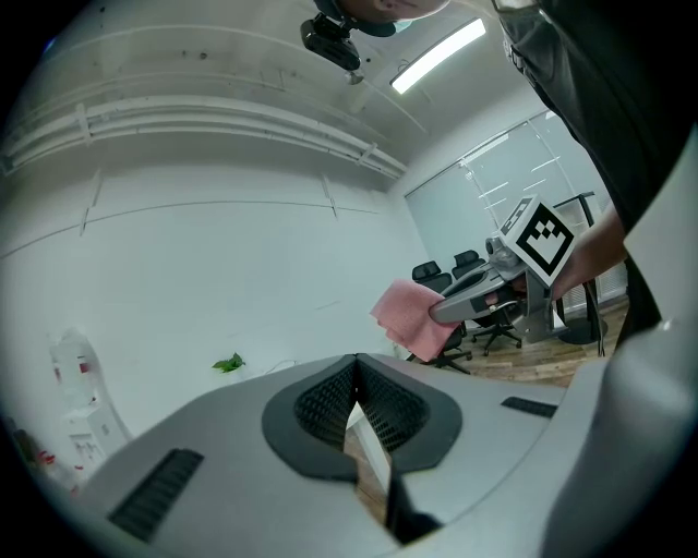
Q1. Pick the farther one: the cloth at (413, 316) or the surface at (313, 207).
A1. the surface at (313, 207)

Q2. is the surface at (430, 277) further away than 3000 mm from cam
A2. no

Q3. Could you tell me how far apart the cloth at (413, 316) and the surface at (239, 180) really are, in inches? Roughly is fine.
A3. about 74 in

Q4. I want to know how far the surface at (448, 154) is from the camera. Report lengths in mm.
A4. about 1888 mm

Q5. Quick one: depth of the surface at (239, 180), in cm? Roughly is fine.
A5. about 129 cm

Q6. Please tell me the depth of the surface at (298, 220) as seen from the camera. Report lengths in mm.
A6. about 1569 mm

